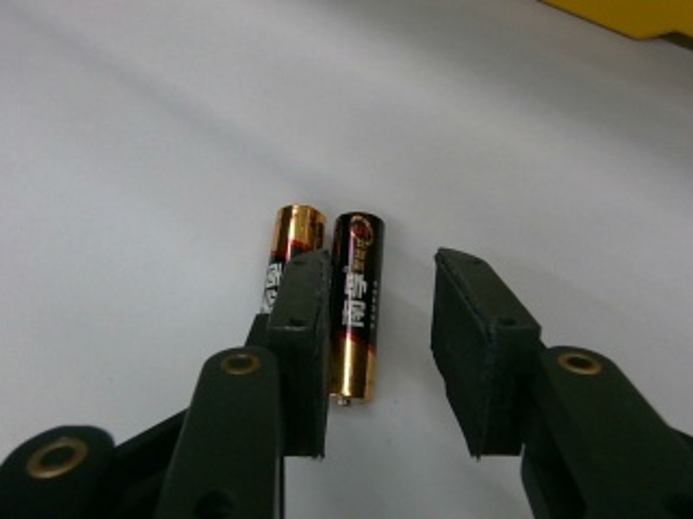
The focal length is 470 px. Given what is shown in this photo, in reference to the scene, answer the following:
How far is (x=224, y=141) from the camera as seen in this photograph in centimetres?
15.2

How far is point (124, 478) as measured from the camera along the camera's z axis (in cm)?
6.1

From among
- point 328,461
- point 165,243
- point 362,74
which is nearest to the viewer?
point 328,461

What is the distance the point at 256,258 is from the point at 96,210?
0.178 ft

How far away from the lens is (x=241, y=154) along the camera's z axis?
150 mm

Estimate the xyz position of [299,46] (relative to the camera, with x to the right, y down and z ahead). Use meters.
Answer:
(-0.017, -0.076, 0.166)

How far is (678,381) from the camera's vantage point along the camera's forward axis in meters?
0.119

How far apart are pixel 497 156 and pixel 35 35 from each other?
17.4 centimetres

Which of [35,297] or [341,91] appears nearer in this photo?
[35,297]

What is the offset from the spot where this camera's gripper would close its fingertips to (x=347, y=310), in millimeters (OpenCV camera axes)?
(-8, 4, 5)

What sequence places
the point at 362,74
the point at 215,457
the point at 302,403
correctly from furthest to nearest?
the point at 362,74 → the point at 302,403 → the point at 215,457

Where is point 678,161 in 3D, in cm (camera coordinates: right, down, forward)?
(10.1, -3.0, 14.3)

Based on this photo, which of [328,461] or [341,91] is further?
[341,91]

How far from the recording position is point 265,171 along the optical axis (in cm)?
14.7

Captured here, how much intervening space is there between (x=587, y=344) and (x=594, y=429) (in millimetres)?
75

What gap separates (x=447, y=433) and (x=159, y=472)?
0.075 meters

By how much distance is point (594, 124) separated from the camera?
149 millimetres

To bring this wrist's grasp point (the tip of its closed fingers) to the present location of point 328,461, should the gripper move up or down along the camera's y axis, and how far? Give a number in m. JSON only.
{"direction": "down", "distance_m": 0.042}

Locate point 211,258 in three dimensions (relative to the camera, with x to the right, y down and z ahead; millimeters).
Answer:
(-40, 0, 137)

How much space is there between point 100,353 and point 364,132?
10.2cm

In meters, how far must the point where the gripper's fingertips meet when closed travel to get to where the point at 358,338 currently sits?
0.013

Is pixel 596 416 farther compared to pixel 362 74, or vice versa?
pixel 362 74

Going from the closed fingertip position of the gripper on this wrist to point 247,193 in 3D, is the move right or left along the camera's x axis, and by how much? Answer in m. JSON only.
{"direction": "left", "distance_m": 0.038}

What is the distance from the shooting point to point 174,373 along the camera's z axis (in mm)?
125

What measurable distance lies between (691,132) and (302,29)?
0.133 metres

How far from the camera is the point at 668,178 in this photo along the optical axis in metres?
0.141

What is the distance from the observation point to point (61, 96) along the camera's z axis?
0.162m
